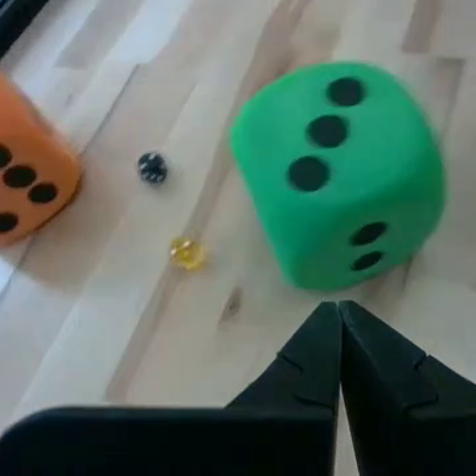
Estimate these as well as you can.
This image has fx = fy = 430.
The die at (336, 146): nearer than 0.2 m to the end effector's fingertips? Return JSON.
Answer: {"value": true}
